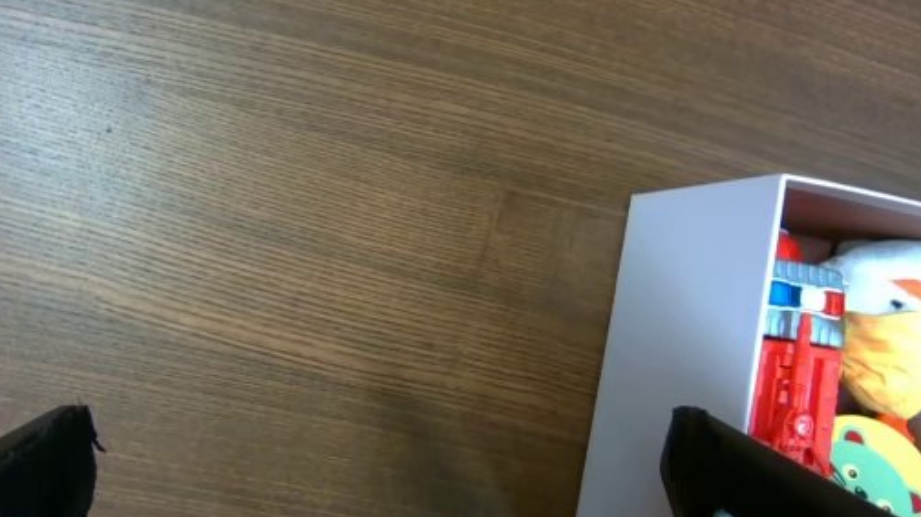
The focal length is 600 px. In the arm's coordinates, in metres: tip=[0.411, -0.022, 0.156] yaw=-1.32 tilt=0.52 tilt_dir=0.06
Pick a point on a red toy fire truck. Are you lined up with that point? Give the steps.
Red toy fire truck: at (793, 404)
Spot straight below the gripper: (338, 323)
Gap right in the image: about 0.158 m
Gap up in the image: about -0.021 m
Image right, in the arm's axes = (cos(yaw), sin(yaw)) = (cos(-1.32), sin(-1.32)) = (0.248, -0.969)
Image up, in the arm's axes = (-sin(yaw), cos(yaw)) = (0.969, 0.248)
Move = gap right * image right + gap up * image up = 0.158 * (0.248, -0.969) + (-0.021) * (0.969, 0.248) = (0.019, -0.158) m
Goal = tip + move = (0.411, -0.022) + (0.019, -0.158) = (0.430, -0.180) m
Length of the move = sqrt(0.019^2 + (-0.158)^2) = 0.159 m
Lined up (within 0.02 m)? 0.159 >= 0.02, so no
